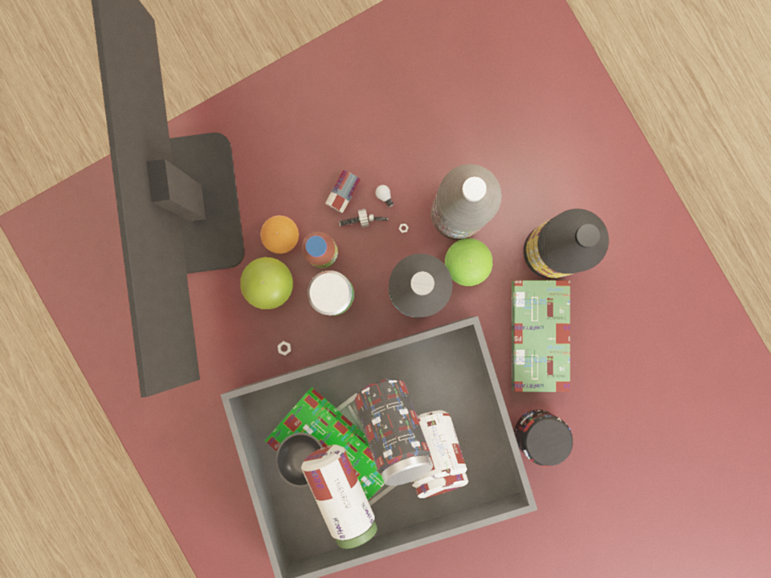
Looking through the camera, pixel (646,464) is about 1.6 m away.
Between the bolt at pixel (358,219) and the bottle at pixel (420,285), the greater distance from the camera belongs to the bolt.
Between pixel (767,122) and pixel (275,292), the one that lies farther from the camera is pixel (767,122).
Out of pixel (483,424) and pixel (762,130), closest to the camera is pixel (483,424).
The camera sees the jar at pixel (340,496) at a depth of 1.5 m.
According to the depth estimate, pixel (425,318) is 1.6 m from the camera.
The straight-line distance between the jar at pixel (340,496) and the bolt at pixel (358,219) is 0.4 m.
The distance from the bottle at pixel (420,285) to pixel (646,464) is 0.6 m.
